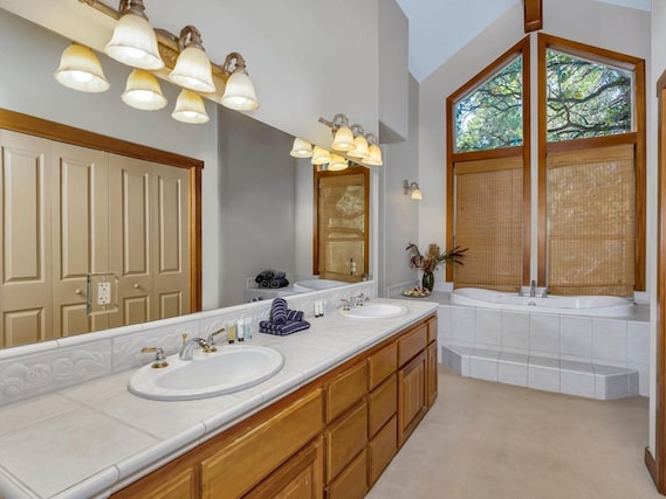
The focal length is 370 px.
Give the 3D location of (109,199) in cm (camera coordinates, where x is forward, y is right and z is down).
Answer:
(128, -76, -17)

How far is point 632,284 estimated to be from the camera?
3.87m

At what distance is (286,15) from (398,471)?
8.59 feet

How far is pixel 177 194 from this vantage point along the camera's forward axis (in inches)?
60.5

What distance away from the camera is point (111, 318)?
130 centimetres

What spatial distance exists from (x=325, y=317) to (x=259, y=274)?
0.52 metres

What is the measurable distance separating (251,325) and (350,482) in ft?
2.70

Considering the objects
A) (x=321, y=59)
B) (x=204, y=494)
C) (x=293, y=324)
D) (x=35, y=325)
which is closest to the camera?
(x=204, y=494)

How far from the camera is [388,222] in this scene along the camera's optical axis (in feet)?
13.1

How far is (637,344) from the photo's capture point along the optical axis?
2.92 meters

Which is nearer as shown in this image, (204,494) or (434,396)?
(204,494)

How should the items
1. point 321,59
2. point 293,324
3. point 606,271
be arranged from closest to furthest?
point 293,324
point 321,59
point 606,271

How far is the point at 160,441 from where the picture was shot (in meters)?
0.83

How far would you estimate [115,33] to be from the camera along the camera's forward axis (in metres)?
1.16

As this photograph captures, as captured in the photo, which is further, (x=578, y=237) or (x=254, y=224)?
(x=578, y=237)

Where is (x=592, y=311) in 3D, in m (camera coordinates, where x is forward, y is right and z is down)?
(3.25, 2.34, 0.56)

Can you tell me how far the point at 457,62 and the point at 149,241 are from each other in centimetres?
478

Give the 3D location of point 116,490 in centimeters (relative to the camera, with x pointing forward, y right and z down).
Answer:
(74, -43, 48)

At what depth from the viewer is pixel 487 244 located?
182 inches

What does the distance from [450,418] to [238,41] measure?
8.75ft

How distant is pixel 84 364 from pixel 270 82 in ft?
5.19

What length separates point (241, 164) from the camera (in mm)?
1909

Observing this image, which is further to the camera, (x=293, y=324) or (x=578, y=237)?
(x=578, y=237)
